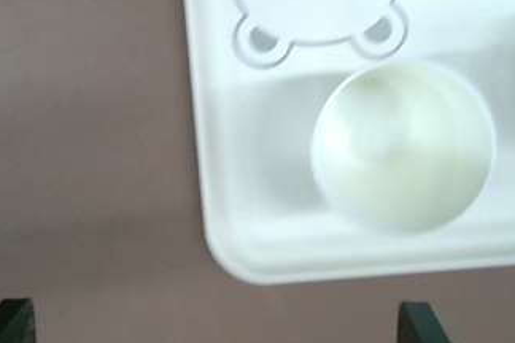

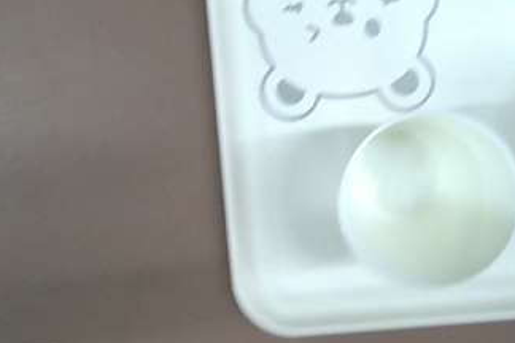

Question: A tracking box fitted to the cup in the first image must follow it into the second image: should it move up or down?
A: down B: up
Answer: A

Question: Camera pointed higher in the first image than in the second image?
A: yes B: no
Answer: B

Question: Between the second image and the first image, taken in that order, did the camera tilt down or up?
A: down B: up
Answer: A

